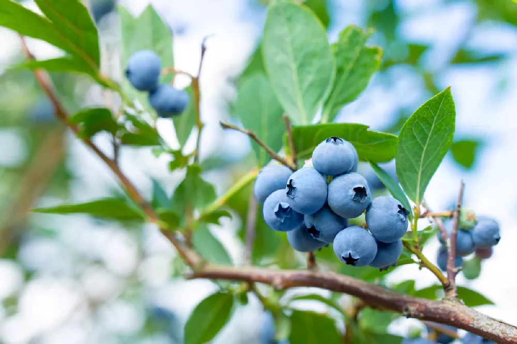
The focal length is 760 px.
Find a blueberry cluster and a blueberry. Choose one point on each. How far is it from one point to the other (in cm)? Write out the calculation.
Blueberry cluster: at (333, 207), depth: about 23.5 cm
Blueberry: at (306, 190), depth: about 23.2 cm
Difference in the image plane: about 1.0 cm
Depth difference = 23.5 - 23.2 = 0.3 cm
Straight-line distance = sqrt(difference in the image plane^2 + depth difference^2) = sqrt(1.0^2 + 0.3^2) = 1.0 cm
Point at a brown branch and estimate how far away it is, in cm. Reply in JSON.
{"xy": [453, 247], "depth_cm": 26.1}
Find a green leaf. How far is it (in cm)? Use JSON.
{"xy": [424, 144], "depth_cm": 25.1}
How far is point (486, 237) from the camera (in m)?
0.269
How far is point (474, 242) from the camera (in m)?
0.271
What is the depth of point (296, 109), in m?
0.302
